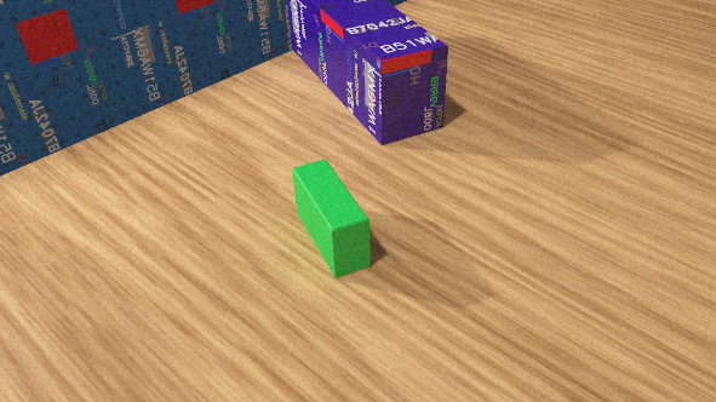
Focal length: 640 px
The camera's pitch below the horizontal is 39 degrees.
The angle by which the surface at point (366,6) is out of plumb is 90 degrees.
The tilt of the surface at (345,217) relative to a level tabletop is 1 degree.
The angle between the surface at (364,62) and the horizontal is 90 degrees.
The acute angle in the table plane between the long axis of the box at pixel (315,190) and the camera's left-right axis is 66 degrees.
